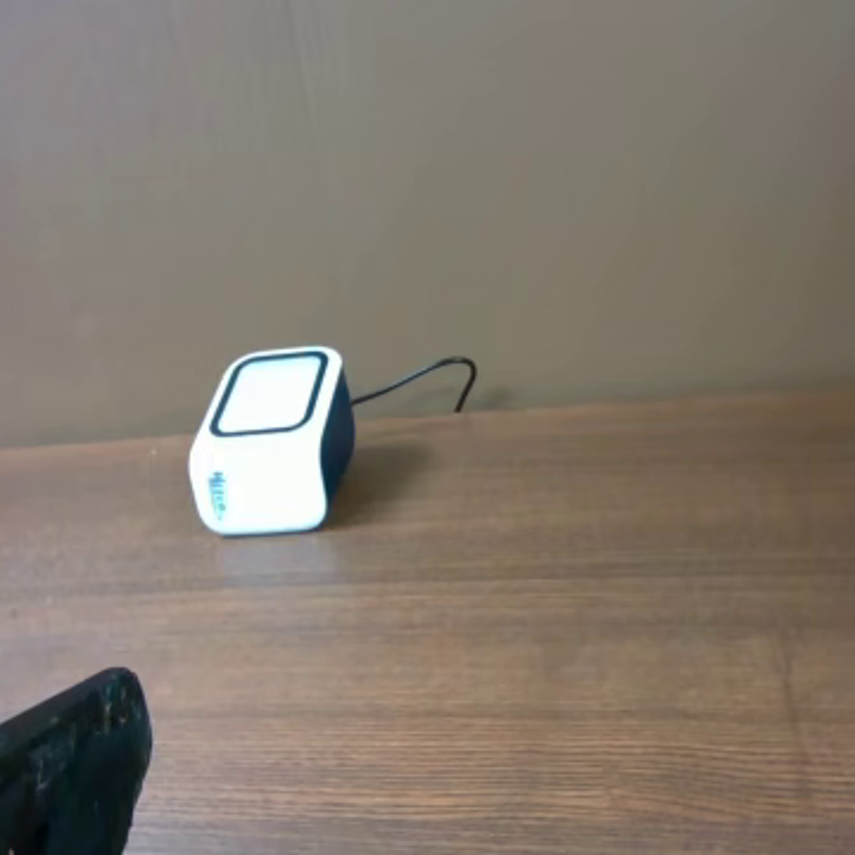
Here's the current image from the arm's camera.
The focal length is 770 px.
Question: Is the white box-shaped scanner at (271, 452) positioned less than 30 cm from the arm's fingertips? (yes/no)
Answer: No.

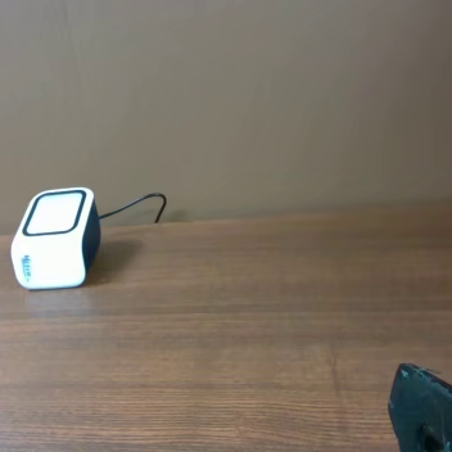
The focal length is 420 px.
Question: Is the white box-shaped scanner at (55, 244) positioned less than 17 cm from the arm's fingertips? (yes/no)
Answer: No.

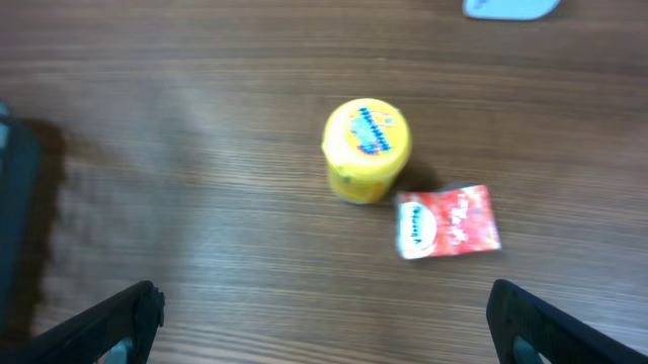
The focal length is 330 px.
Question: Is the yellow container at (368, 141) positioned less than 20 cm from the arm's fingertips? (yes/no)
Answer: Yes.

